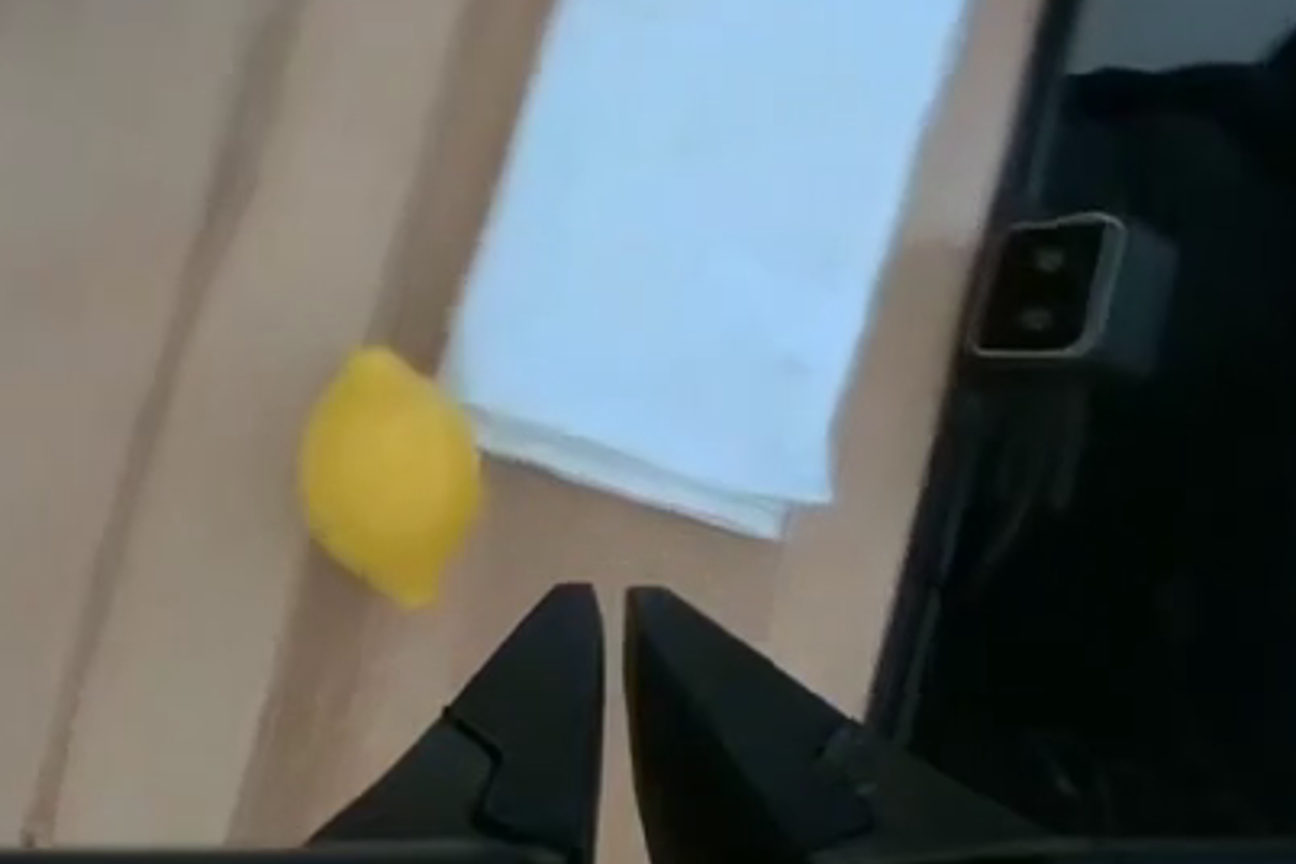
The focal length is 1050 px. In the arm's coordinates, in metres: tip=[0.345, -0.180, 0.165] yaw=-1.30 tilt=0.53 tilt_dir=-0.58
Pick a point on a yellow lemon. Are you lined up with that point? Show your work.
Yellow lemon: pixel (391, 459)
Spot straight below the gripper: (327, 539)
Error right in the image ≈ 0.012 m
Error up in the image ≈ 0.018 m
Image right, in the arm's axes = (cos(yaw), sin(yaw)) = (cos(-1.30), sin(-1.30)) = (0.267, -0.964)
Image up, in the arm's axes = (-sin(yaw), cos(yaw)) = (0.964, 0.267)
Move = error right × image right + error up × image up = 0.012 × (0.267, -0.964) + 0.018 × (0.964, 0.267) = (0.021, -0.007) m
Goal = tip + move = (0.345, -0.180) + (0.021, -0.007) = (0.366, -0.187) m
Distance to move = √(0.021² + (-0.007)²) = 0.022 m
Lined up (within 0.02 m)? 0.022 ≥ 0.02, so no
